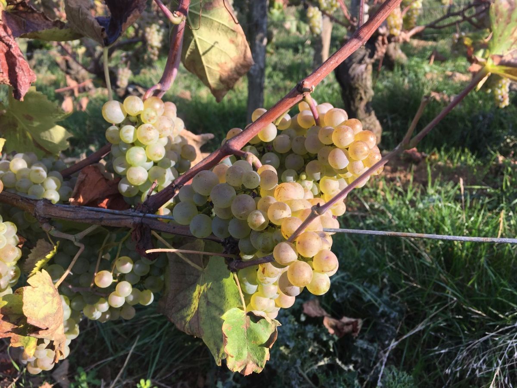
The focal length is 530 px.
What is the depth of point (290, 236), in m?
0.268
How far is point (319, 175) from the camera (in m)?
0.325
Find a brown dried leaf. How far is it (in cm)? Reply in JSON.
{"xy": [97, 190], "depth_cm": 36.8}
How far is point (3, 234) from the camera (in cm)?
34.2
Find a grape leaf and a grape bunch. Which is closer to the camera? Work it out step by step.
Grape leaf: at (199, 295), depth ≈ 33.5 cm
Grape bunch: at (281, 201), depth ≈ 28.1 cm
Compare the depths: 28.1 < 33.5
Answer: grape bunch
